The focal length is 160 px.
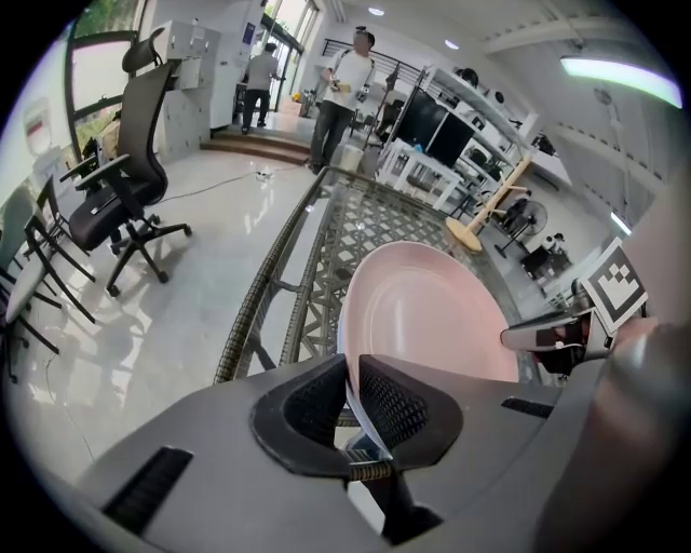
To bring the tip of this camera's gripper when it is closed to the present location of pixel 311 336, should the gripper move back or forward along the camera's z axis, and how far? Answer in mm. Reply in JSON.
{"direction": "forward", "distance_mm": 55}

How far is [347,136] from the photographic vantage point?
11.104 ft

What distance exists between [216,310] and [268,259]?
0.80 m

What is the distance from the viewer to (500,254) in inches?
112.40

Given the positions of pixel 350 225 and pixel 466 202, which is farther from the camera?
pixel 466 202

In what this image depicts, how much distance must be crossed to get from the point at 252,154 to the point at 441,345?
9.252ft

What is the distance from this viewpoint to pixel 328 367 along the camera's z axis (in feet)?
0.29

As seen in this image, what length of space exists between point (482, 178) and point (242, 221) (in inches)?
144.90

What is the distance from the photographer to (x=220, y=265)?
2.707 feet

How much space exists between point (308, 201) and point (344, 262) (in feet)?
0.49

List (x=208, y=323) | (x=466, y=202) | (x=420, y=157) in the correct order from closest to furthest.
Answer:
(x=208, y=323) < (x=420, y=157) < (x=466, y=202)

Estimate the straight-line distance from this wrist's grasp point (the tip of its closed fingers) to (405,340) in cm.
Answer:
6.0

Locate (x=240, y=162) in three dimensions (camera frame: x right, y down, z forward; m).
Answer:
(-1.391, -1.413, 1.569)

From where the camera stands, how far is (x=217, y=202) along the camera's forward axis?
107.9cm

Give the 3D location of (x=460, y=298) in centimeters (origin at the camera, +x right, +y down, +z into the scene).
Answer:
(14.6, 3.1, 19.5)

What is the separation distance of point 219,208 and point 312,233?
1352 mm

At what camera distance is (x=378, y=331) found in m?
0.14

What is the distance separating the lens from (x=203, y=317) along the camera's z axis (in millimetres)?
640

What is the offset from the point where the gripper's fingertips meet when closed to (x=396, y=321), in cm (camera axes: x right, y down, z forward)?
(3.7, -0.8, 4.5)

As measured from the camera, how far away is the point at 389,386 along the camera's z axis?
0.08 metres

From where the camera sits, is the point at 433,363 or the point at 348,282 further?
the point at 348,282

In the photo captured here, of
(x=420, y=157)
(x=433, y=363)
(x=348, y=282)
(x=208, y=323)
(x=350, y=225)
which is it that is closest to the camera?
(x=433, y=363)

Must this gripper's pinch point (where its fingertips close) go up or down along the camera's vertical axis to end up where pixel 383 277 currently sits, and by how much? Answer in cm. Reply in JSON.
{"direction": "up", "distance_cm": 5.2}

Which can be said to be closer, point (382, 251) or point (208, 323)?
point (382, 251)

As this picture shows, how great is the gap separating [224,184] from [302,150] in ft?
4.36

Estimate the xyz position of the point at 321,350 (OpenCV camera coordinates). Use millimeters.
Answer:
(-31, 78, 160)

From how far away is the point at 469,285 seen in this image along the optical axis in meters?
0.19
